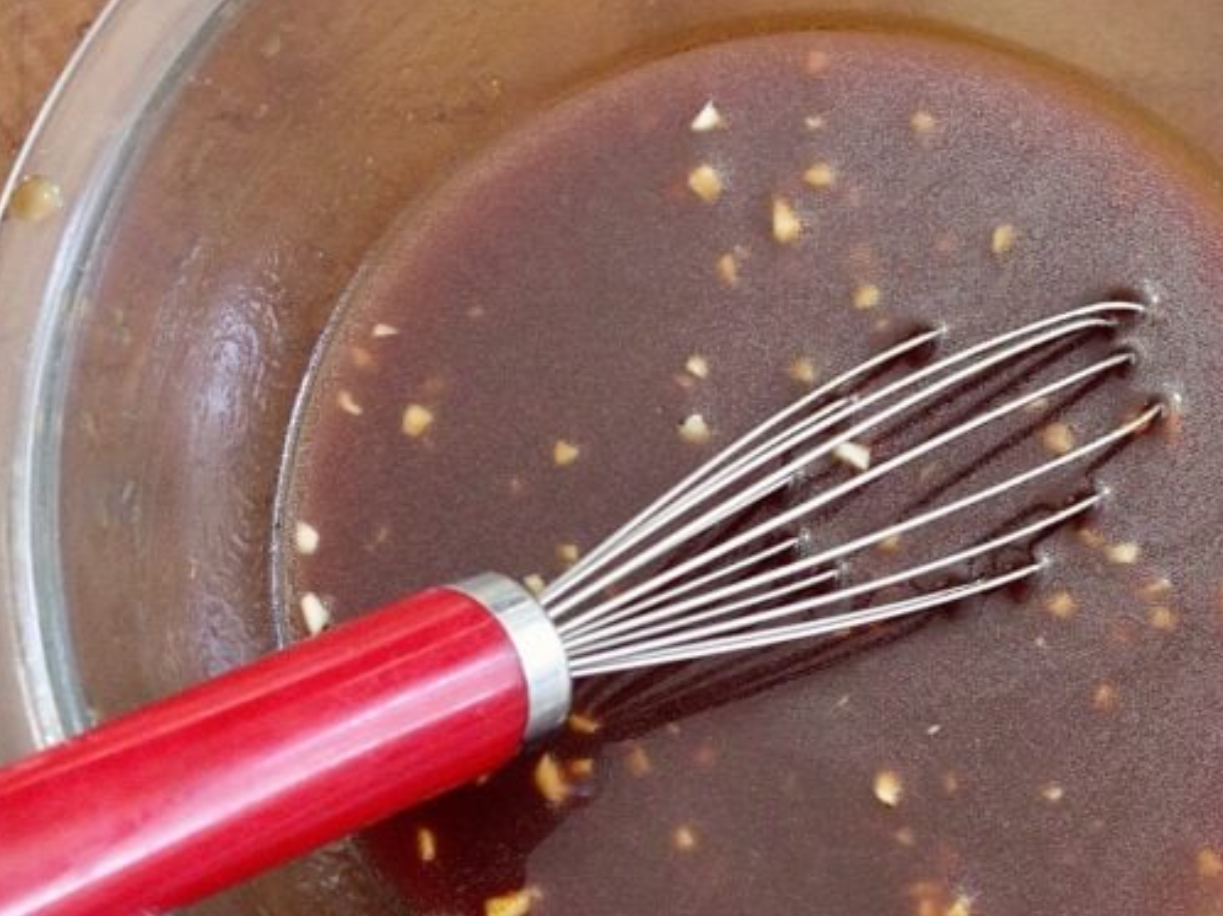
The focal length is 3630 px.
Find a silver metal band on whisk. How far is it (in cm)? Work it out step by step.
Location: (526, 647)
Edge pixels: (494, 575), (563, 723)
Size in pixels = sqrt((563 - 494)^2 + (723 - 575)^2) = 163 px
Real size: about 2.1 cm
Distance from the camera = focal length * real size / size in pixels = 3630 * 2.1 / 163 = 46.8 cm
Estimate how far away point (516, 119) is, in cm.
52.4
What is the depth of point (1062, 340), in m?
0.518
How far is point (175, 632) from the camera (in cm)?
50.9
